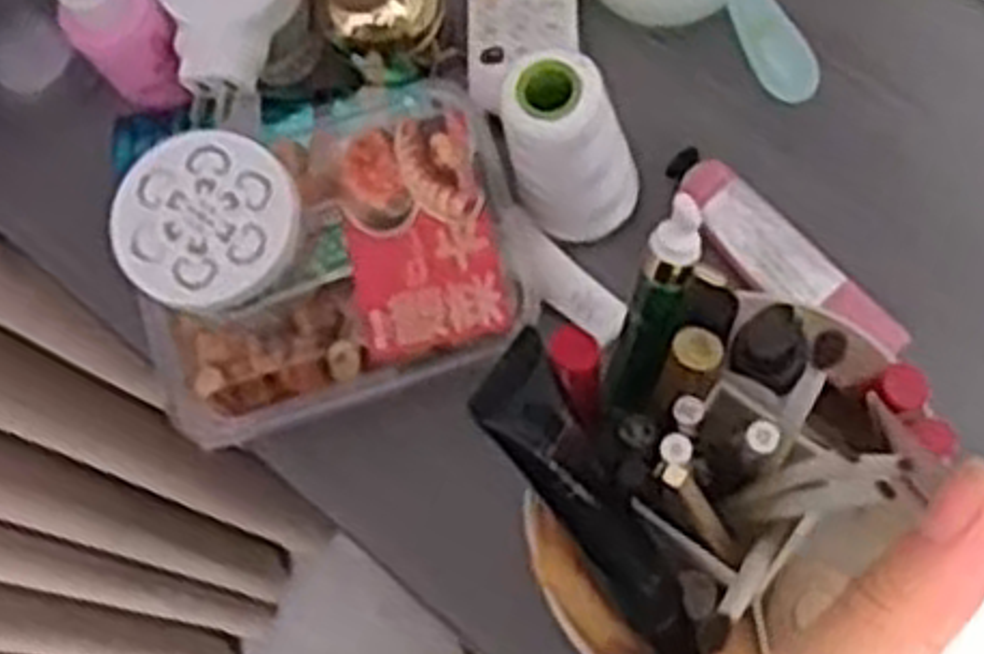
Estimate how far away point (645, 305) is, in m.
0.47
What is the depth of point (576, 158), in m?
0.55
